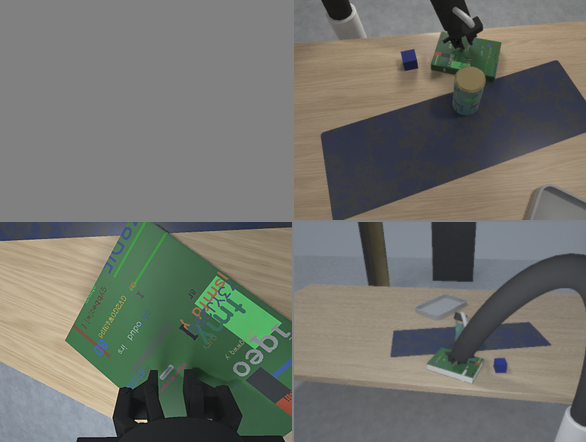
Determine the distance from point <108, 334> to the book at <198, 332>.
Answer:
Point <108, 334> and the book at <198, 332> are 7.1 centimetres apart.
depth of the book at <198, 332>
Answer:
The book at <198, 332> lies at roughly 13.3 centimetres from the camera.
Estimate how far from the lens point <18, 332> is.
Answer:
Point <18, 332> sits 22.6 centimetres from the camera.
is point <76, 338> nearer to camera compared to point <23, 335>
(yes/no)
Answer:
yes
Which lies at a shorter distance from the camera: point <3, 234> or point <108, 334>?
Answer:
When point <3, 234> and point <108, 334> are compared by distance to the camera, the closer is point <108, 334>.
